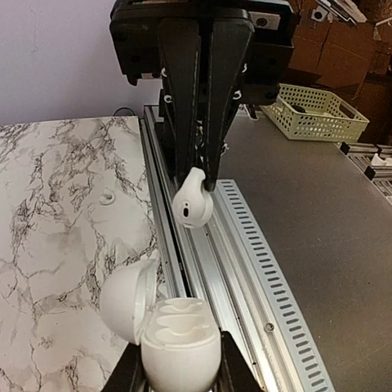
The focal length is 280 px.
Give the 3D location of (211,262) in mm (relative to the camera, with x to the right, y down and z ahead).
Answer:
(20, 88, 359)

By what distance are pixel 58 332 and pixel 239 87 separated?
296 mm

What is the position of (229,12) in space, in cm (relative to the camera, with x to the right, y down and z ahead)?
(1.8, -8.9, 11.4)

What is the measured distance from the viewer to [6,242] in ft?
1.07

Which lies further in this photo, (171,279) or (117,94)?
(117,94)

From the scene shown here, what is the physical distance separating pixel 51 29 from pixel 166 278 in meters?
0.60

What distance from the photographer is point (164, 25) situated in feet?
0.36

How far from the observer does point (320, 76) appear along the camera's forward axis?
6.610 ft

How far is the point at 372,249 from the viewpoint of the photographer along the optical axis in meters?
0.42

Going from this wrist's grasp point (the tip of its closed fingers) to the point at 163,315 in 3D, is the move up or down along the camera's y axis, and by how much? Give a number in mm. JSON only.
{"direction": "up", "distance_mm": 19}

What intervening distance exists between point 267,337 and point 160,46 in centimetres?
30.6

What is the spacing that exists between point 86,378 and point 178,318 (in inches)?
9.24

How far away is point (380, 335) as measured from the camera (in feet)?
0.96

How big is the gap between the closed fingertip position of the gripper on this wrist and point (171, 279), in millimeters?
246

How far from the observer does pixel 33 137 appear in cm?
54.1

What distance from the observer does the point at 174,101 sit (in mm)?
110

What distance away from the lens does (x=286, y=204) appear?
0.48m

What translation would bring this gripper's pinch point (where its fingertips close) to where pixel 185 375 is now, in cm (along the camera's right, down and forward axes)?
(0.2, -0.7, -2.8)

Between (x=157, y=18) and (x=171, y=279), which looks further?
(x=171, y=279)

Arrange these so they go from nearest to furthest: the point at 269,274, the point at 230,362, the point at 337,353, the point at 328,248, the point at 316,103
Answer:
the point at 230,362 < the point at 337,353 < the point at 269,274 < the point at 328,248 < the point at 316,103

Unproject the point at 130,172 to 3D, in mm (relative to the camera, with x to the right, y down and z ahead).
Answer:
(-117, -42, 483)

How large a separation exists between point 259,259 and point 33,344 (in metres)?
0.31

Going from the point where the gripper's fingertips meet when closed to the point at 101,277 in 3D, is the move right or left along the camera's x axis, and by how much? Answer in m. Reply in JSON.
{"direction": "left", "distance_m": 0.112}

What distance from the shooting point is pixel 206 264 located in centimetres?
35.5

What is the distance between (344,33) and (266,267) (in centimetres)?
233.1

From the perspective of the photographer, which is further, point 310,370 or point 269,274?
point 269,274

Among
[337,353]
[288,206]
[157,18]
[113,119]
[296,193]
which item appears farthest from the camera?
[113,119]
